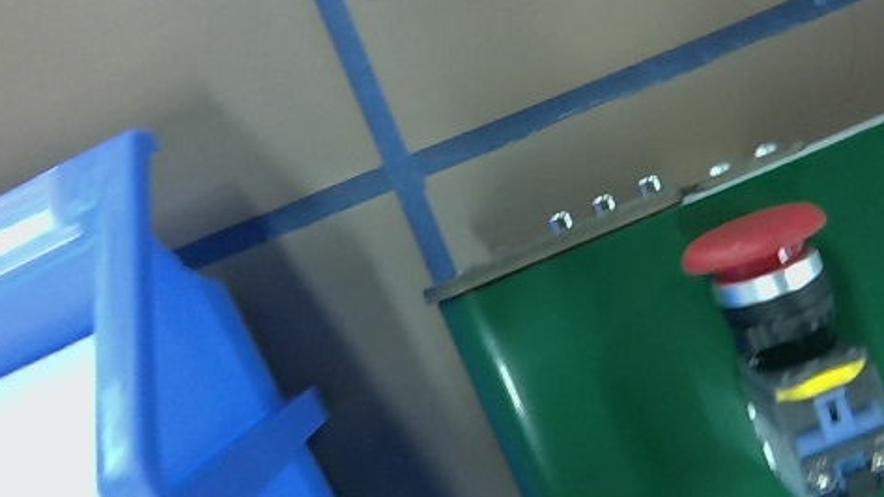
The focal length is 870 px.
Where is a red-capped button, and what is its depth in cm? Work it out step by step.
Pixel: (761, 241)
Endpoints: (685, 269), (824, 219)
Size in pixels = √((824 − 685)² + (269 − 219)²) = 148 px
Actual size ≈ 4.1 cm
Depth = focal length × actual size / size in pixels = 870 × 4.1 / 148 = 24.1 cm
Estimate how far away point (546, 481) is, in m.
0.258
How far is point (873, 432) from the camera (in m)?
0.240
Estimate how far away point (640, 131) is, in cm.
31.9
